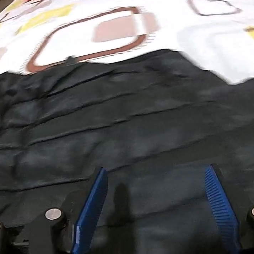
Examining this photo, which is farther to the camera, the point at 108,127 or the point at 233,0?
the point at 233,0

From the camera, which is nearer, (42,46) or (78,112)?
(78,112)

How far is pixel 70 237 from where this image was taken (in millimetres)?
66

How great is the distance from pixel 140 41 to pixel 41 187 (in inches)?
11.11

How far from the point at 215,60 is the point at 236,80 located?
2.02 inches

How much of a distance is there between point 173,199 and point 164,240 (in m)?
0.026

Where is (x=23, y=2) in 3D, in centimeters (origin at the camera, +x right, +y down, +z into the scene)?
(-64.1, -71.8, 102.5)

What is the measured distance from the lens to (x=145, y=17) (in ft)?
1.335

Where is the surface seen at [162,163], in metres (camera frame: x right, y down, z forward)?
(0.022, 0.023, 0.136)

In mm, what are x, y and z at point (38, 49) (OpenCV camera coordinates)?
(-190, -157, 408)

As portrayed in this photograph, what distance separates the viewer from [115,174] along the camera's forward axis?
0.453 ft

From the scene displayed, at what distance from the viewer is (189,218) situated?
0.358 feet

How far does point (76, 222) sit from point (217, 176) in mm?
64

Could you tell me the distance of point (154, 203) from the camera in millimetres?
120

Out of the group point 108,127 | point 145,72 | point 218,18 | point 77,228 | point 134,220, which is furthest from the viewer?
point 218,18

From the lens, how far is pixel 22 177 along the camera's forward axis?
0.148 metres

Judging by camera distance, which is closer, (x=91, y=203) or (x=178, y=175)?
(x=91, y=203)

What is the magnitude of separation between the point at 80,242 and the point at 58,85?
0.172m

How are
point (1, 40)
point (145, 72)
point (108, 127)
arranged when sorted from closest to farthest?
point (108, 127)
point (145, 72)
point (1, 40)

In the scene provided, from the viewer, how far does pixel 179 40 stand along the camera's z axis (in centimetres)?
31.6

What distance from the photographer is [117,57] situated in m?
0.311

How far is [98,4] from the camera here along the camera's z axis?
1.784ft

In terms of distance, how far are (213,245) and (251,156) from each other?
0.063 metres
